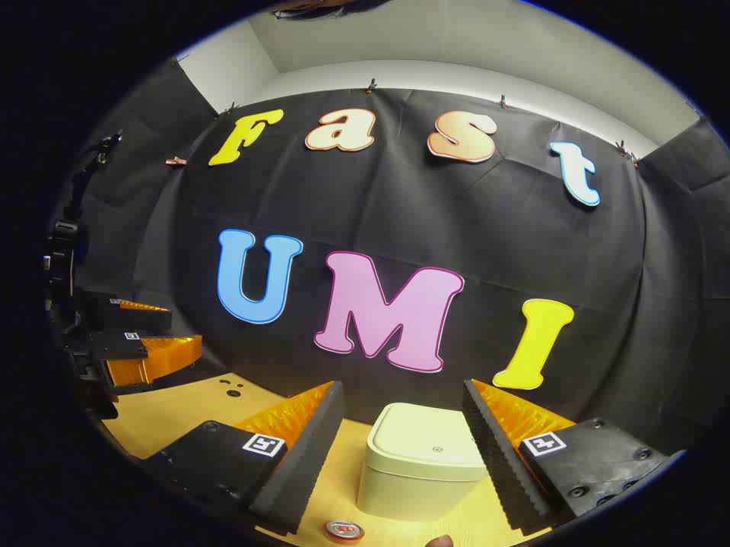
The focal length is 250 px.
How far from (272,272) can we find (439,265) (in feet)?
1.46

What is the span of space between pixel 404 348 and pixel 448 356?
0.367ft

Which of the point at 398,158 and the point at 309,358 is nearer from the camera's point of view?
the point at 398,158

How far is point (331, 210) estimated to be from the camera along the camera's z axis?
0.62m

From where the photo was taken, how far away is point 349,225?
2.003ft

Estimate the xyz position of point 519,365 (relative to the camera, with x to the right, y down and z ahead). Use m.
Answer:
(0.387, 0.270, 0.489)

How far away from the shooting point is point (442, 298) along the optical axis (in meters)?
0.54

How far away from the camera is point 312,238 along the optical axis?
63.0 cm

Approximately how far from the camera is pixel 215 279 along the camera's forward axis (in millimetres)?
692

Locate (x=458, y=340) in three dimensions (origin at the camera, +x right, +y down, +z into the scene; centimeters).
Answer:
(22.3, 18.5, 53.6)

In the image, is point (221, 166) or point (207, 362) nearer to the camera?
point (221, 166)

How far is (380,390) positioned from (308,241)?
50.0cm

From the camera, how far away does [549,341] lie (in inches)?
18.26

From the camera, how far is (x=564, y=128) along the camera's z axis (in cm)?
47.2

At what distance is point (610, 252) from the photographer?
1.366 ft

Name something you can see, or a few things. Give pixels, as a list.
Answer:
- cream desktop bin [417, 475]
- pop can [344, 530]

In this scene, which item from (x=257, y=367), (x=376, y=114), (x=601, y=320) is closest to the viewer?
(x=601, y=320)

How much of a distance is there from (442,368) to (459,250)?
340 mm
